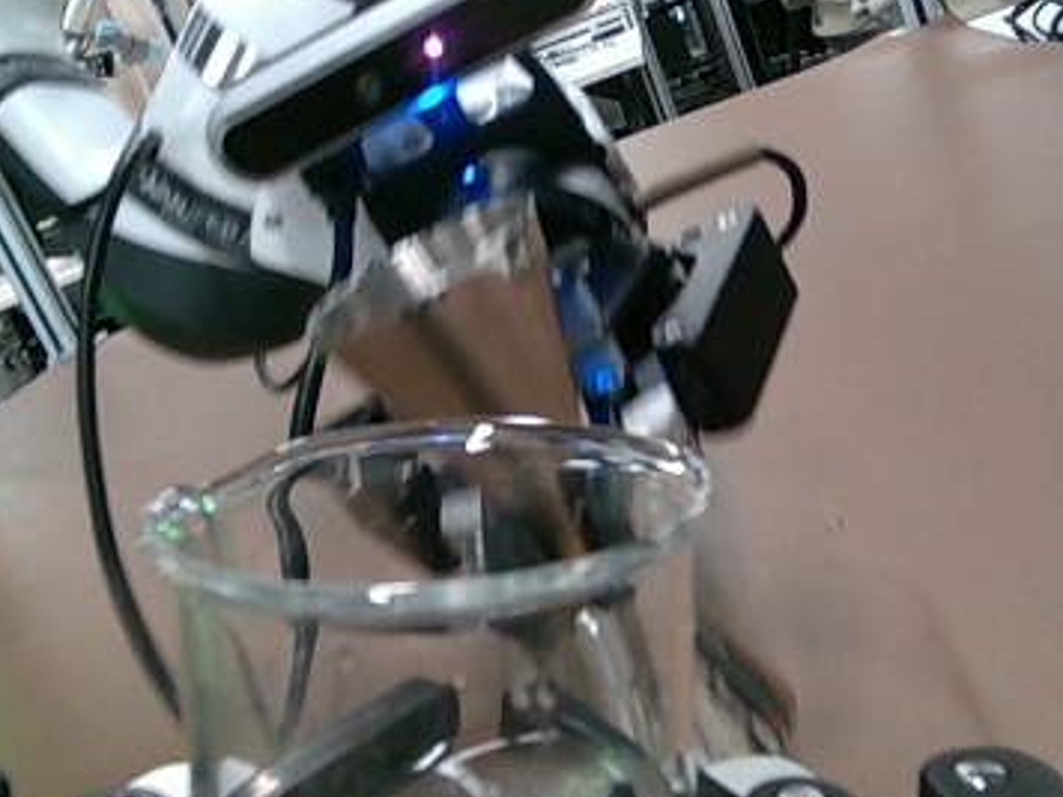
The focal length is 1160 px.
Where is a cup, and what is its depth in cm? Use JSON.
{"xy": [437, 673], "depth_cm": 9.7}
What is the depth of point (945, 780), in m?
0.104
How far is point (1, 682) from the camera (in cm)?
61.1
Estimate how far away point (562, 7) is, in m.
0.268
